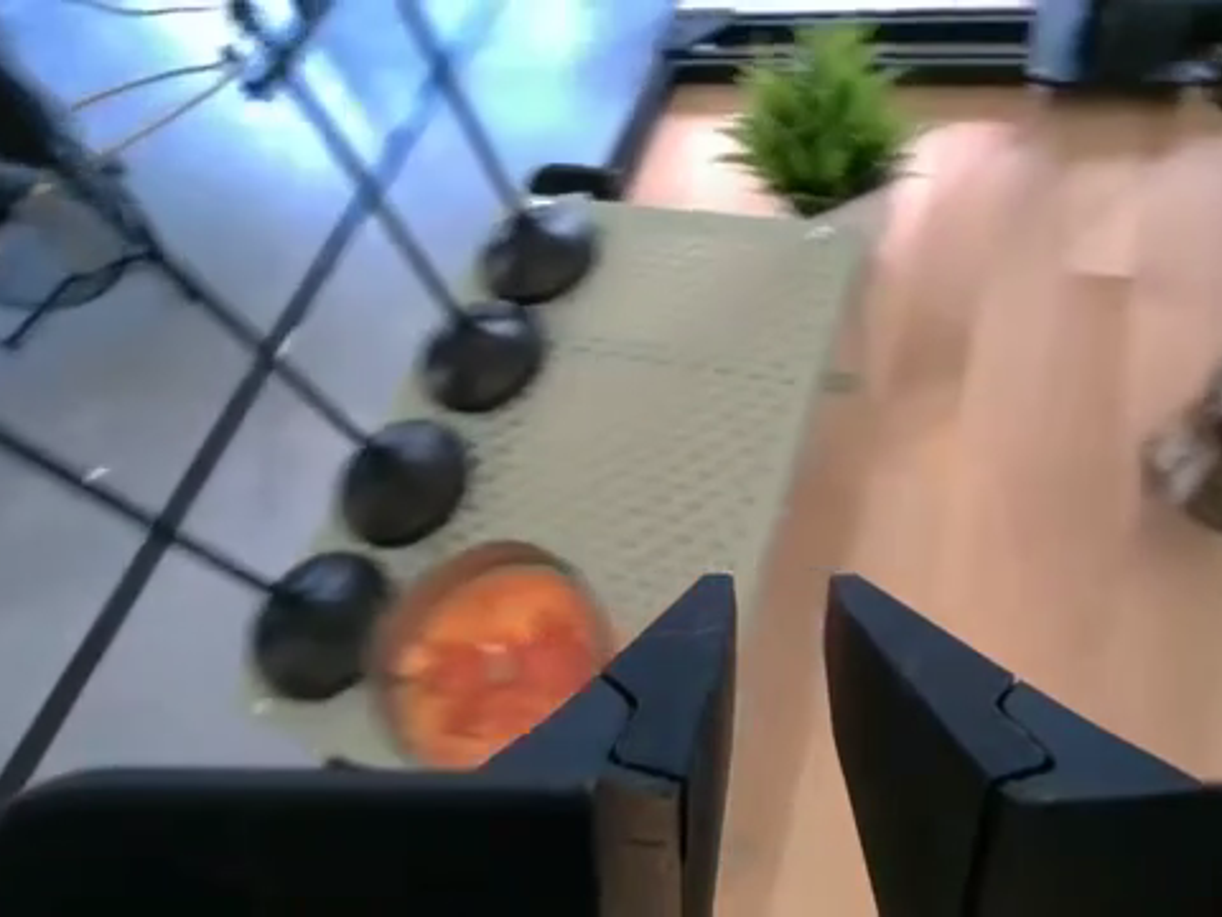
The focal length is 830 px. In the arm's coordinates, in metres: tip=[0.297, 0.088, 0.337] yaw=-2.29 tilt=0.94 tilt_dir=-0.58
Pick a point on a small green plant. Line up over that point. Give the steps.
Small green plant: at (821, 128)
Spot straight below the gripper: (861, 895)
Error right in the picture ≈ 0.021 m, after correcting for the viewing angle (in raw pixels, the point is left of the landing spot)
Error up in the picture ≈ 0.393 m
Picture right, in the arm's axes = (cos(yaw), sin(yaw)) = (cos(-2.29), sin(-2.29)) = (-0.659, -0.752)
Picture up, in the arm's axes = (-sin(yaw), cos(yaw)) = (0.752, -0.659)
Move = error right × picture right + error up × picture up = 0.021 × (-0.659, -0.752) + 0.393 × (0.752, -0.659) = (0.282, -0.275) m
New position = tip + move = (0.297, 0.088) + (0.282, -0.275) = (0.579, -0.187) m
Length of the move = √(0.282² + (-0.275)²) = 0.394 m
Lined up before moving (within 0.02 m)? 0.394 ≥ 0.02, so no
